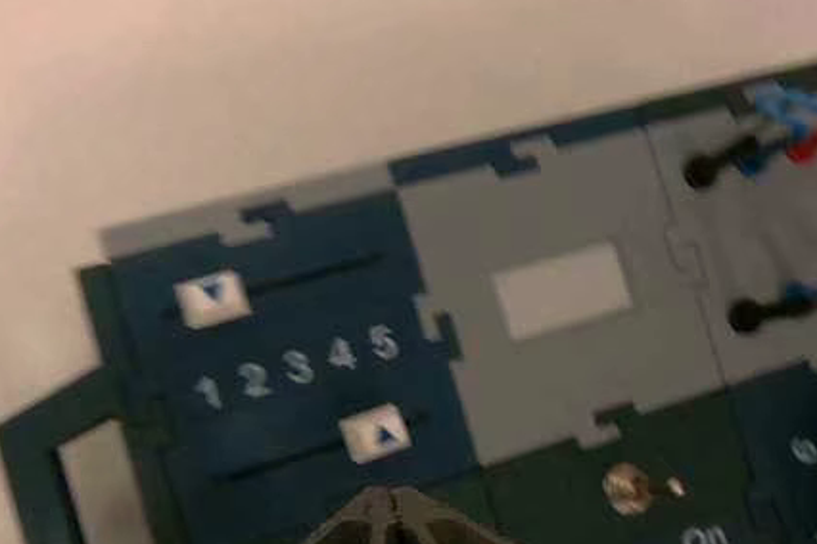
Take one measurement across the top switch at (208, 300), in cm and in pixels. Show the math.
Real size: about 2.1 cm
Endpoints: (179, 309), (243, 291)
Size in the image = sqrt((243 - 179)^2 + (309 - 291)^2) = 66 px
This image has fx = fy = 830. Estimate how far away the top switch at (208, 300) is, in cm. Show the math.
Distance from the camera = focal length * real size / size in the image = 830 * 2.1 / 66 = 26.4 cm
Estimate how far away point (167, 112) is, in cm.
34.8
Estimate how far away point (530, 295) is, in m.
0.29
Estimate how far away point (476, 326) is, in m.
0.29
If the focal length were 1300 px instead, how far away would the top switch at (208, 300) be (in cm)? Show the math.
Distance from the camera = focal length * real size / size in the image = 1300 * 2.1 / 66 = 41.4 cm
